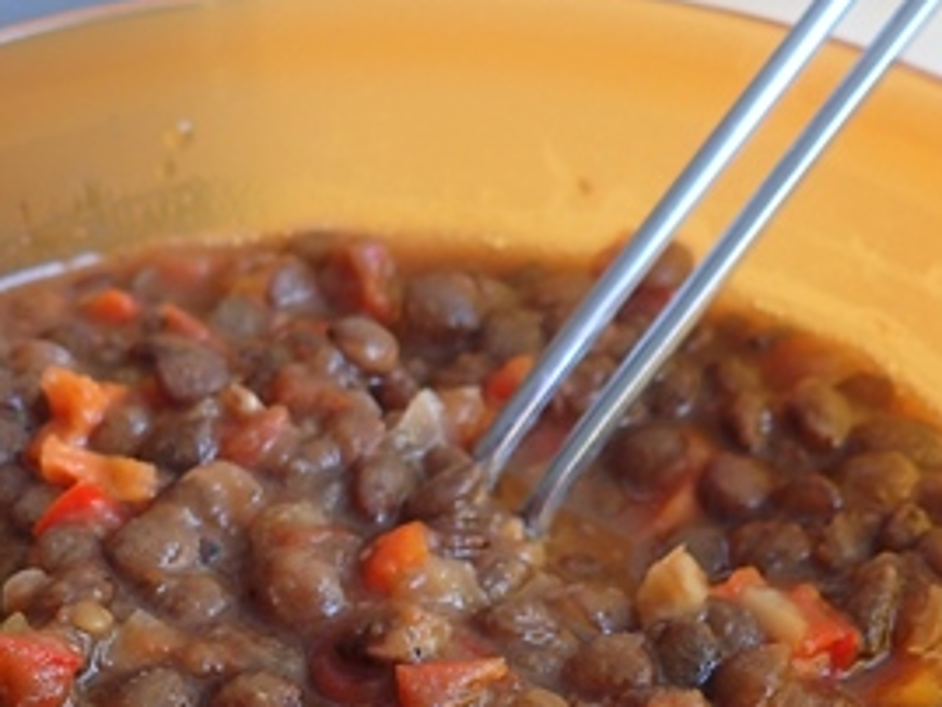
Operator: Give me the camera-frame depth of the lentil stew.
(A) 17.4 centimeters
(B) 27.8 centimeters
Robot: (B) 27.8 centimeters
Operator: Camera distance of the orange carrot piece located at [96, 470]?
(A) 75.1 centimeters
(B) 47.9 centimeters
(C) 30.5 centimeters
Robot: (C) 30.5 centimeters
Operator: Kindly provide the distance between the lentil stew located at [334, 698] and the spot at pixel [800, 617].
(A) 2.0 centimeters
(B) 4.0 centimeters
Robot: (B) 4.0 centimeters
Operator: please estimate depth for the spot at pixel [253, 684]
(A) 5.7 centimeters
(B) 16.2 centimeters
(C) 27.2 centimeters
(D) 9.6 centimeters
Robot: (C) 27.2 centimeters
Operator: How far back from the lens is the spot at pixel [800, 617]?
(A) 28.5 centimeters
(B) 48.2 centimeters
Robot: (A) 28.5 centimeters
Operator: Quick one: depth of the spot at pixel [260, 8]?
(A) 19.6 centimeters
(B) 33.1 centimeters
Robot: (B) 33.1 centimeters
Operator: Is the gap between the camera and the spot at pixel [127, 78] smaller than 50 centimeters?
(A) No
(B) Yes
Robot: (B) Yes
